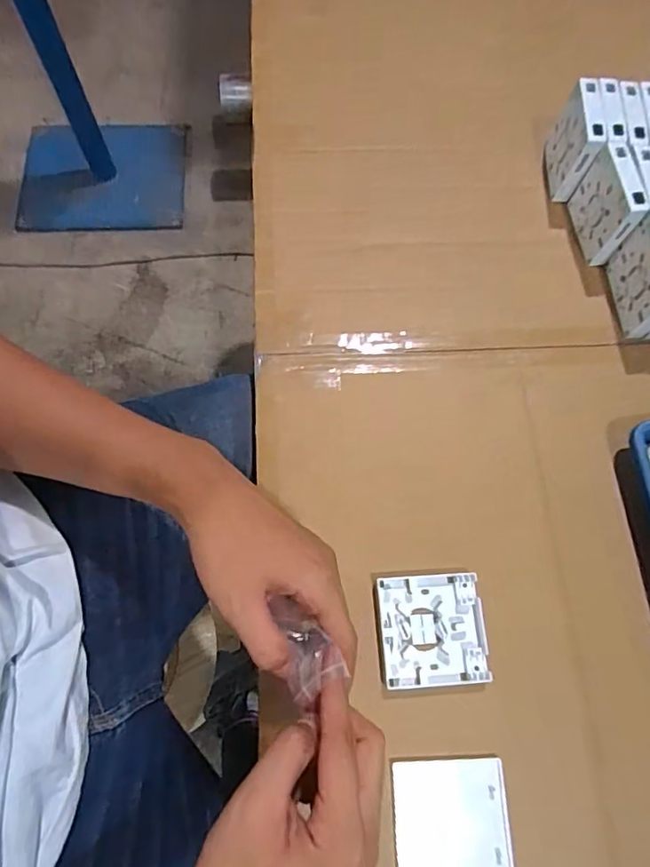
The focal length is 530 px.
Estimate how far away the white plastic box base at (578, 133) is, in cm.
58.9
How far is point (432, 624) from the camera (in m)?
0.443
